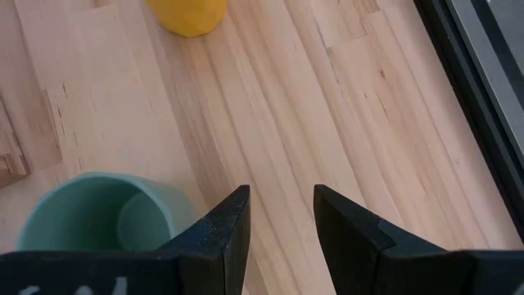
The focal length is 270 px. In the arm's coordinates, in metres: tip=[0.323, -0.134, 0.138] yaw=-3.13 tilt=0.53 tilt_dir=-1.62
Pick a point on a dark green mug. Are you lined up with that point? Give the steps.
Dark green mug: at (99, 208)
Spot straight below the gripper: (266, 194)
Gap right in the image ≈ -0.129 m
Gap up in the image ≈ -0.012 m
Image right, in the arm's axes = (cos(yaw), sin(yaw)) = (cos(-3.13), sin(-3.13)) = (-1.000, -0.012)
Image up, in the arm's axes = (-sin(yaw), cos(yaw)) = (0.012, -1.000)
Move = gap right × image right + gap up × image up = -0.129 × (-1.000, -0.012) + (-0.012) × (0.012, -1.000) = (0.129, 0.014) m
Target = tip + move = (0.323, -0.134) + (0.129, 0.014) = (0.452, -0.120) m
Distance to move = √(0.129² + 0.014²) = 0.130 m
Lined up (within 0.02 m)? 0.130 ≥ 0.02, so no
